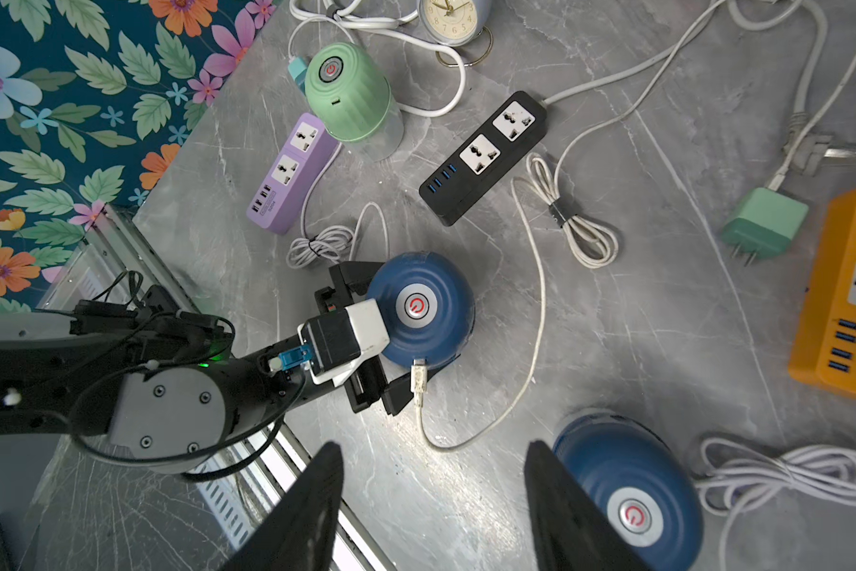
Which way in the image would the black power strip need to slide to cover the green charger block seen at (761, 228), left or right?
Right.

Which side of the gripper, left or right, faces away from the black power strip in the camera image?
Left.

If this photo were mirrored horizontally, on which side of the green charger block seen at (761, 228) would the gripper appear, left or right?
Right.

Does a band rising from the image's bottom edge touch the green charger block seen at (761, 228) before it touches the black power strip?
Yes.

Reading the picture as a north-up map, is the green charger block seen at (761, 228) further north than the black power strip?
No.

